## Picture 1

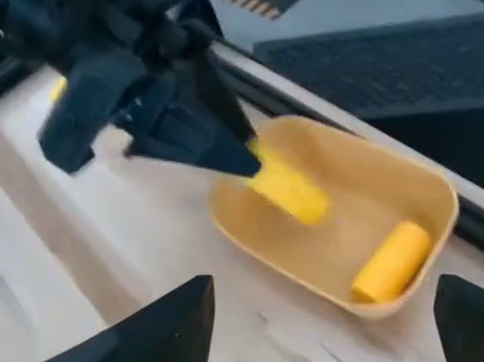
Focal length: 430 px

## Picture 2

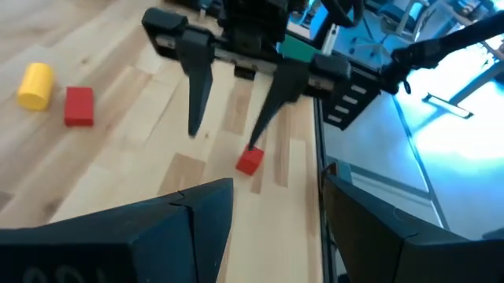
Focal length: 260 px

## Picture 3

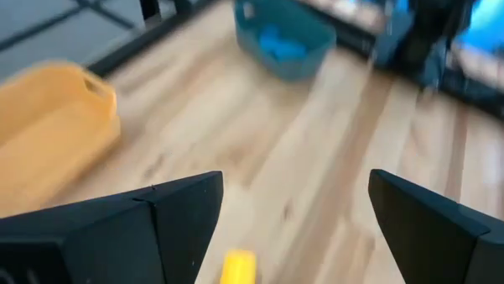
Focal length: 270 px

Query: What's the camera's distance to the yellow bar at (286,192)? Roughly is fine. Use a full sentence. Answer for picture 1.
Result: Measured from the camera, the yellow bar at (286,192) is 0.30m away.
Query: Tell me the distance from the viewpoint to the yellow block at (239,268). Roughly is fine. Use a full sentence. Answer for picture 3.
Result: The scene depth at the yellow block at (239,268) is 0.24m.
